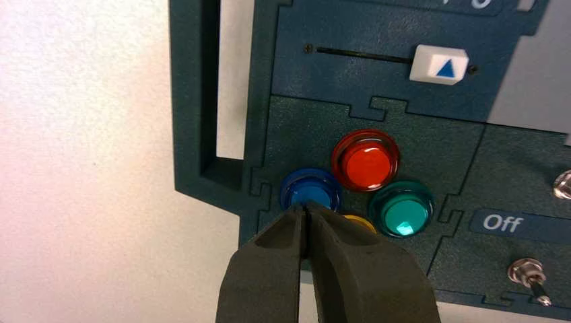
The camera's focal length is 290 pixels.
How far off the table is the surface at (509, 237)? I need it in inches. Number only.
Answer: 3.4
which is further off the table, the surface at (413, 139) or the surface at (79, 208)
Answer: surface at (413, 139)
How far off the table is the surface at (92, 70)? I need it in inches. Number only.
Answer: 0.0
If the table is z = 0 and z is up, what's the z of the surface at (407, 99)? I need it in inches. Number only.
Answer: 3.4
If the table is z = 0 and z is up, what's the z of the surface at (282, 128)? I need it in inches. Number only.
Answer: 3.4
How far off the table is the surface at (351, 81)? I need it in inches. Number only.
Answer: 3.4
